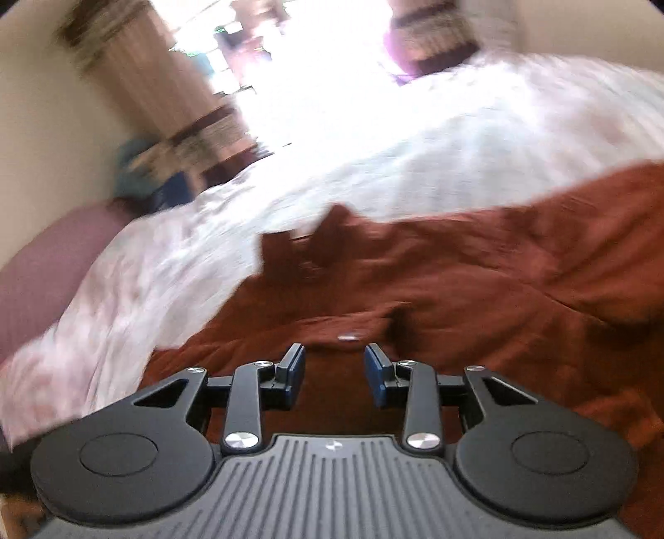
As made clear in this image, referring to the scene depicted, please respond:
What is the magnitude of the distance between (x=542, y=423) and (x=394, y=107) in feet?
3.92

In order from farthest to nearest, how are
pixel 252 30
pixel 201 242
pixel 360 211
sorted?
pixel 252 30 → pixel 201 242 → pixel 360 211

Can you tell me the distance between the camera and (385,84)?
7.132 ft

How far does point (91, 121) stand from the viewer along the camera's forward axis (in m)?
1.48

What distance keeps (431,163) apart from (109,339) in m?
0.95

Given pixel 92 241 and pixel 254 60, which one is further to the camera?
pixel 254 60

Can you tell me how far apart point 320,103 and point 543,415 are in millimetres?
2725

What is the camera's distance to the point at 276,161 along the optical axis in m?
1.28

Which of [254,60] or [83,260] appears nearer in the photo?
[83,260]

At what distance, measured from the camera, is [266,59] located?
2.12m

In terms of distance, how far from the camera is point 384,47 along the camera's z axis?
1697 millimetres

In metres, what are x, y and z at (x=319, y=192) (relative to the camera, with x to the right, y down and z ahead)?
(-0.033, -0.190, 0.664)

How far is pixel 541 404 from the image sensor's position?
6.2cm

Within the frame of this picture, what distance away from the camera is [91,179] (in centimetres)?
149.6

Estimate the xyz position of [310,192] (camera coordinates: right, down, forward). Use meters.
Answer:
(-0.057, -0.202, 0.700)

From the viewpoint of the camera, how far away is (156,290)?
83.8 centimetres

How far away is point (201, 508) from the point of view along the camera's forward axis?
0.04m

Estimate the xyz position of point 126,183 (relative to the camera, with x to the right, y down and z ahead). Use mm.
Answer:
(-1373, -629, 1649)

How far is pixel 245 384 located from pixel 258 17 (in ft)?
9.05

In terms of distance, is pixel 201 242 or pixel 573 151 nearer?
pixel 573 151

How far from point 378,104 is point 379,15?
1.02 m

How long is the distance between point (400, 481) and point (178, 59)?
2.12 m

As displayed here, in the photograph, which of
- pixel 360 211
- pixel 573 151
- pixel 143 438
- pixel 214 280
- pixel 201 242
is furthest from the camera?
pixel 201 242
